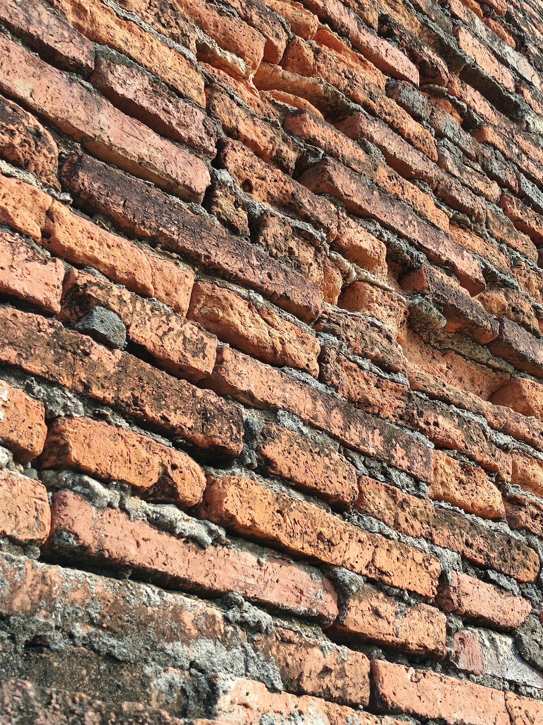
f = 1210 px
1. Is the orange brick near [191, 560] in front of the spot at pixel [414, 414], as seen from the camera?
yes
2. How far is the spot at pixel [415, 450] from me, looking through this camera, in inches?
49.8 in
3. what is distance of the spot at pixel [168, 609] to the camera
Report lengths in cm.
95.4 cm
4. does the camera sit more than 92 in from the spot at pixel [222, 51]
no
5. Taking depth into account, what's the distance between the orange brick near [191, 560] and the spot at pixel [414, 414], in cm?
38.6 cm
